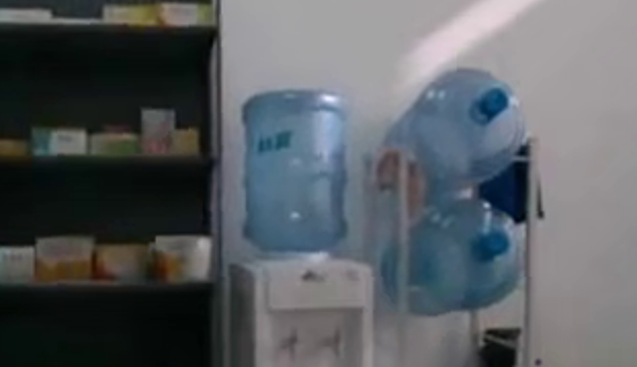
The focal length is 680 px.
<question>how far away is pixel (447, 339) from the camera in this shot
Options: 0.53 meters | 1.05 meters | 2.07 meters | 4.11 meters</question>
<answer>2.07 meters</answer>
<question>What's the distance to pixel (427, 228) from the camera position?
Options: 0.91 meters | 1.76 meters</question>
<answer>1.76 meters</answer>
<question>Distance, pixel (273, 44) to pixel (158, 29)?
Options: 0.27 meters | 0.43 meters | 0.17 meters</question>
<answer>0.43 meters</answer>
